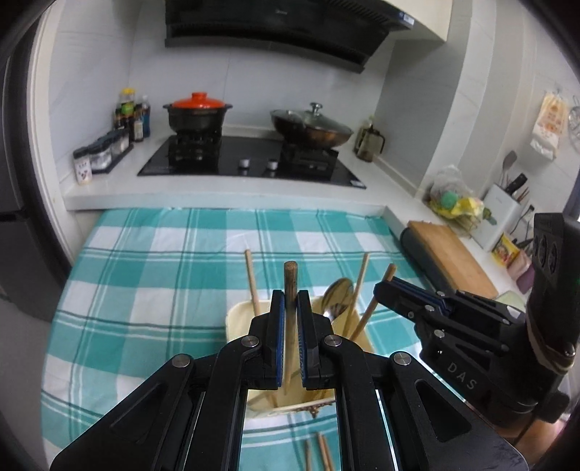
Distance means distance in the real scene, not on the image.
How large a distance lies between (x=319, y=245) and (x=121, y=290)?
0.447 m

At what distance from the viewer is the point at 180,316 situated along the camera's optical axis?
12.76 inches

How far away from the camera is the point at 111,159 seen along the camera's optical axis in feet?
1.746

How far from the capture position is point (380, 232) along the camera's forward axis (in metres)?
0.642

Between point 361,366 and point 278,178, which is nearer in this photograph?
point 361,366

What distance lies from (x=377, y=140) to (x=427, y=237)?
631mm

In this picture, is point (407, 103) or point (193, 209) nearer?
point (193, 209)

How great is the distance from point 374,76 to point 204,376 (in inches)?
49.98

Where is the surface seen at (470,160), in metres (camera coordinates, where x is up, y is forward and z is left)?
(0.330, 0.652, -0.755)

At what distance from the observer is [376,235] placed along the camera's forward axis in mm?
628

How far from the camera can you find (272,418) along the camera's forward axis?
0.234 m

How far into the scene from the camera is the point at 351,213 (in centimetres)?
66.3

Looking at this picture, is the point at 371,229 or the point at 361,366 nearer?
the point at 361,366

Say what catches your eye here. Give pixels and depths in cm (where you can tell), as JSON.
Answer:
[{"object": "cream holder", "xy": [239, 319], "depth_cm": 23.2}, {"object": "cloth", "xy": [144, 272], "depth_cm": 36.7}, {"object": "dark stick", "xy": [290, 290]}]

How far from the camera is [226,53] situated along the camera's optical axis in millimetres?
682

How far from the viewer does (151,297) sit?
333mm

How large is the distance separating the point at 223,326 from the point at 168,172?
46.4cm

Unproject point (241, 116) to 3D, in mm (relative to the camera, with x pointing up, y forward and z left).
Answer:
(567, 906, 214)
